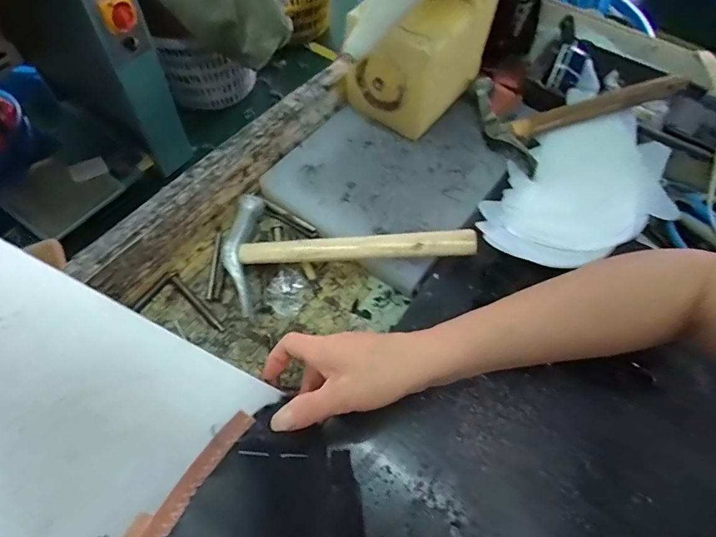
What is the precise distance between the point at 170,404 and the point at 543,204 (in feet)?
1.274

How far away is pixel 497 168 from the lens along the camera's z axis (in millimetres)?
486

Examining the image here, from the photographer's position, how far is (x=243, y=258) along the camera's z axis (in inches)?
17.11

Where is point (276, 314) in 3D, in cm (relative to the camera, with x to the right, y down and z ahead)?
(-7.8, 4.4, 42.9)

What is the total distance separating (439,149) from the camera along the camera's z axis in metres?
0.505

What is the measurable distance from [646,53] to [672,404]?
1.379 ft

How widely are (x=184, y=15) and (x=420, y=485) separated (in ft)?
3.990

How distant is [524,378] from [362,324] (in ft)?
0.501

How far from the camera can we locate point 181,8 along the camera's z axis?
44.10 inches

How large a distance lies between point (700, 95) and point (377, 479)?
550 millimetres

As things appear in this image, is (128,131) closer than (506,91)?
No

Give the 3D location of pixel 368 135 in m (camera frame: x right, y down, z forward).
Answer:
(0.012, -0.153, 0.510)

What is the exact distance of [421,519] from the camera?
0.323 metres

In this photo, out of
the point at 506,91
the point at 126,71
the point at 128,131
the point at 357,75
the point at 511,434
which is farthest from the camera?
the point at 128,131

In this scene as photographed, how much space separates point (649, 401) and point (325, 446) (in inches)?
10.66

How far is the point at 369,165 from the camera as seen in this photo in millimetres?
488

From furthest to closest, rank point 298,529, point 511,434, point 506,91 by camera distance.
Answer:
point 506,91, point 511,434, point 298,529

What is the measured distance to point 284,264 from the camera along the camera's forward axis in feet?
1.462

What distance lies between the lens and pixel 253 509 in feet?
0.941

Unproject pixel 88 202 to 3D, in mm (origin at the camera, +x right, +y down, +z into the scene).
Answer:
(-766, -188, 1266)

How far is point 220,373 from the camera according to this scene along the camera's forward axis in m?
0.329

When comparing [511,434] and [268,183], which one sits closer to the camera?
[511,434]

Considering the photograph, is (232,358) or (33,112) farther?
(33,112)
